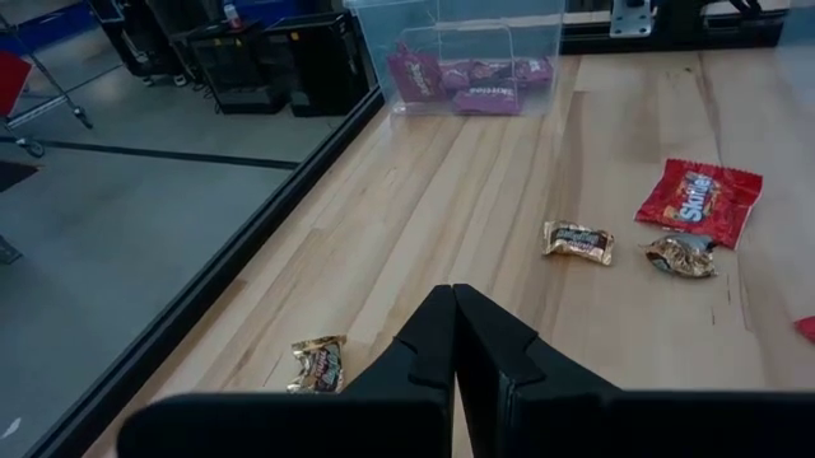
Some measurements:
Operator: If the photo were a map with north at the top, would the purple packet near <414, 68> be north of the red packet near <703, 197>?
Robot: Yes.
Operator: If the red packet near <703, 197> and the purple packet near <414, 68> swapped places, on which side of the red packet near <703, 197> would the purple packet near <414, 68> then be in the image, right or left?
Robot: Right.
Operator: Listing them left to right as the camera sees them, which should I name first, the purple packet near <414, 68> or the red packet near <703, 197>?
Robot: The purple packet.
